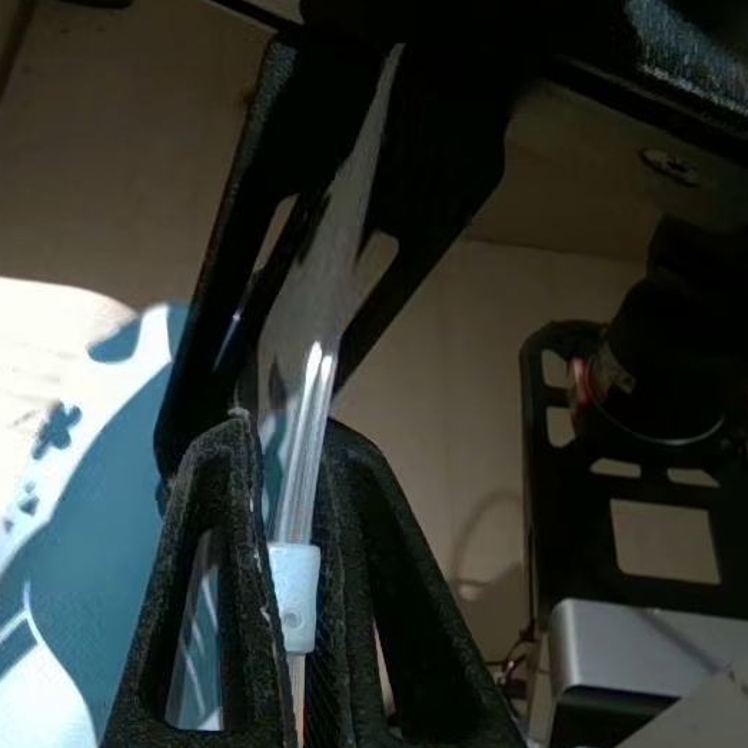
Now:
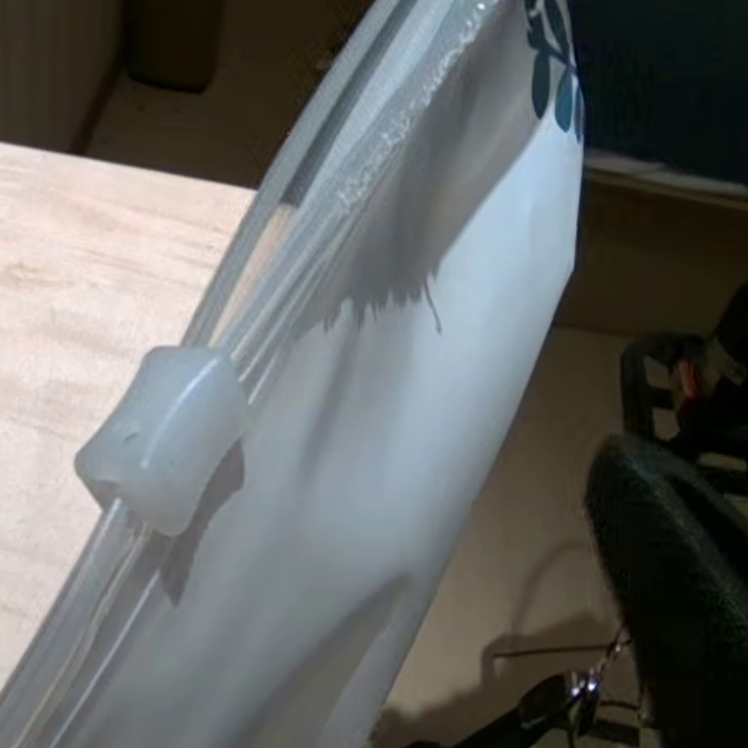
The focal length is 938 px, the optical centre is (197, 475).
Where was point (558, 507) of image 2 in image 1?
[501, 441]
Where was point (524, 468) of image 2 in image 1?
[467, 403]
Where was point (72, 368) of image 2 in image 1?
out of view
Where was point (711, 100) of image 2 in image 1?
hidden
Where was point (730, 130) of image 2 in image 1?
hidden
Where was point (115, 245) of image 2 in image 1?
out of view
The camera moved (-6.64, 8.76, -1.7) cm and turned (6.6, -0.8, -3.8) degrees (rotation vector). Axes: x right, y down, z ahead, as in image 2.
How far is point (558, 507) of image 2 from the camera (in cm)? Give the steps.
In image 1: (501, 441)
Lens distortion: small
With the camera's turn undone = (501, 441) rotated by (-6.6, 0.8, 3.8) degrees = (515, 570)
Disparity in y = 570 - 507 = 63 px
Pixels from centre = 570 - 475 = 95 px
Depth = (focal length * move down - pixels from centre * move ahead) / disparity = (938 * 8.76 - 95 * (-1.7)) / 63 = (8216.88 - (-161.5)) / 63 = 8378.38 / 63 = 133.0 cm
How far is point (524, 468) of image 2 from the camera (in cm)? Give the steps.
In image 1: (467, 403)
Lens distortion: small
With the camera's turn undone = (467, 403) rotated by (-6.6, 0.8, 3.8) degrees = (482, 530)
Disparity in y = 530 - 468 = 62 px
Pixels from centre = 530 - 475 = 55 px
Depth = (focal length * move down - pixels from centre * move ahead) / disparity = (938 * 8.76 - 55 * (-1.7)) / 62 = (8216.88 - (-93.5)) / 62 = 8310.38 / 62 = 134.0 cm
